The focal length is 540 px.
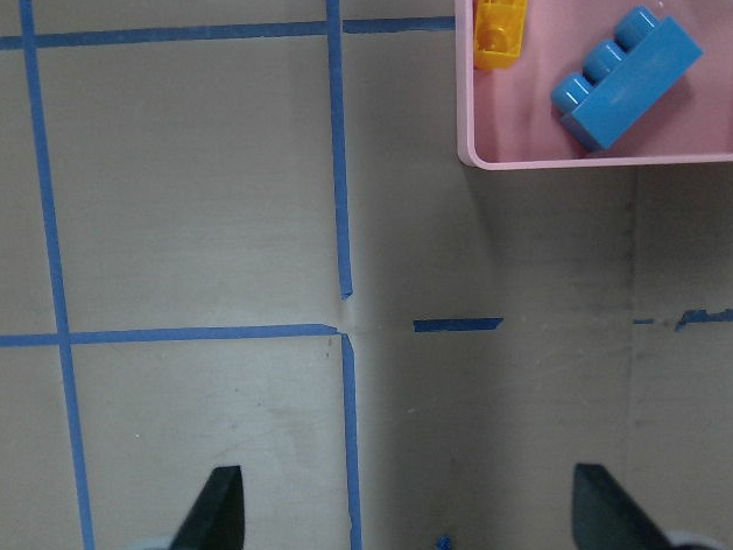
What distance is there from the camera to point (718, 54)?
1.358 feet

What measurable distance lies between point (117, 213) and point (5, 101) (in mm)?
123

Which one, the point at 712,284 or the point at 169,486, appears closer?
the point at 712,284

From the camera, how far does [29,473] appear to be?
18.70 inches

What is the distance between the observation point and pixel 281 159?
1.423 ft

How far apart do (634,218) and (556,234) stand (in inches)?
2.50

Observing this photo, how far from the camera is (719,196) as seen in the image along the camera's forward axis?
16.98 inches

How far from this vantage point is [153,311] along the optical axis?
0.453 metres

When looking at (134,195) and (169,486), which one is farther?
(169,486)

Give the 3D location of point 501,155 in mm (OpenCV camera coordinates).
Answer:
(107, -95, 428)

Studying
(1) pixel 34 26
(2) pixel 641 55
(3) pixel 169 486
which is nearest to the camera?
(2) pixel 641 55

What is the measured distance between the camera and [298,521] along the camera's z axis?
0.477 metres

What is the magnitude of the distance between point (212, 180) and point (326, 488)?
11.05 inches

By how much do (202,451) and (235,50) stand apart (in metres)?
0.334

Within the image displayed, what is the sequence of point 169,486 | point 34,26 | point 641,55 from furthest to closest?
point 169,486, point 34,26, point 641,55

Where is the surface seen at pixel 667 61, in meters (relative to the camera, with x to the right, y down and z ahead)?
(0.214, -0.152, 0.384)

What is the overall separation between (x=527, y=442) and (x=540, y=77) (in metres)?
0.300

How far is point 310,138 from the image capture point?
431 mm

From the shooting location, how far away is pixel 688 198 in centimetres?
43.2

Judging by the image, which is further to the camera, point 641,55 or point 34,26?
point 34,26

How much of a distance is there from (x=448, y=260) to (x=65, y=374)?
338 millimetres

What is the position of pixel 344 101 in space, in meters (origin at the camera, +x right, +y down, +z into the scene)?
(-0.017, -0.136, 0.427)

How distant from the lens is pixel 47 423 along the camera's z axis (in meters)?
0.468
